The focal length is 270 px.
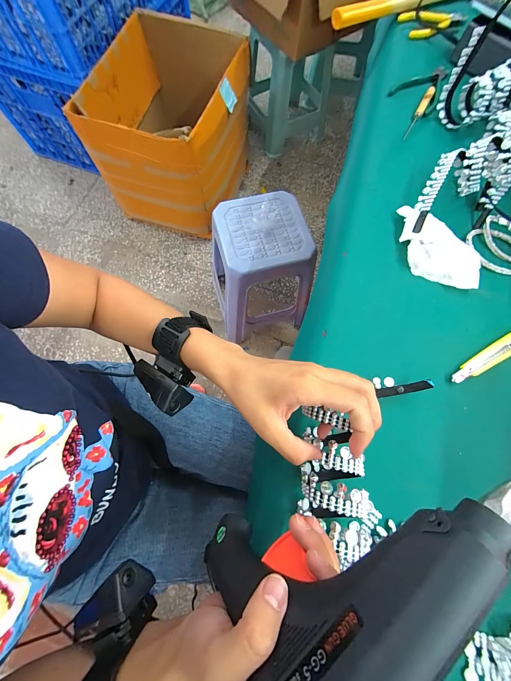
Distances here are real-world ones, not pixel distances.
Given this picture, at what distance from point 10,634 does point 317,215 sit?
4.727ft

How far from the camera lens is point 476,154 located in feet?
1.04

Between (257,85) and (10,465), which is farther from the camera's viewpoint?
(257,85)

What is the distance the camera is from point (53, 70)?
37.82 inches

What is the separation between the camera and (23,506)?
0.623ft

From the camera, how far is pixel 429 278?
1.080ft

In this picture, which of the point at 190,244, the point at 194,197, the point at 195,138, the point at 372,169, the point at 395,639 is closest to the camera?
the point at 395,639

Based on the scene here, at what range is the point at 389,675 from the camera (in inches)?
4.22

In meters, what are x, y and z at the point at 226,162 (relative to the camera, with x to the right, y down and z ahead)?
(-0.111, -0.684, 1.026)

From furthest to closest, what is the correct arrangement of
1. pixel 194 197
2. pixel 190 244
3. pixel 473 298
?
pixel 190 244, pixel 194 197, pixel 473 298

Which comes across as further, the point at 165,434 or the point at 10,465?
the point at 165,434

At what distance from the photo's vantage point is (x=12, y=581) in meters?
0.17

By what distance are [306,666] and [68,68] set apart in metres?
1.53

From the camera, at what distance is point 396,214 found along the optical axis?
35.1 cm

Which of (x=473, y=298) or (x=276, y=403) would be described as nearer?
(x=276, y=403)

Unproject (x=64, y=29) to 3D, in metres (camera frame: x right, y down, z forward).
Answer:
(-0.611, -0.993, 0.852)

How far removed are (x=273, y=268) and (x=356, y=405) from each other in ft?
1.92

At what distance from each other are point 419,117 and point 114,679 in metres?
0.71

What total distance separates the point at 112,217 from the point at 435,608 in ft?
5.08

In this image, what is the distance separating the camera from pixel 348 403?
0.19 meters

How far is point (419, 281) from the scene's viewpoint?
0.33 meters

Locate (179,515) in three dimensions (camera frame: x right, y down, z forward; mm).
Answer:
(-110, 252, 384)

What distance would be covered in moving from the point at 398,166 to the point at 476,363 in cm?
28.8
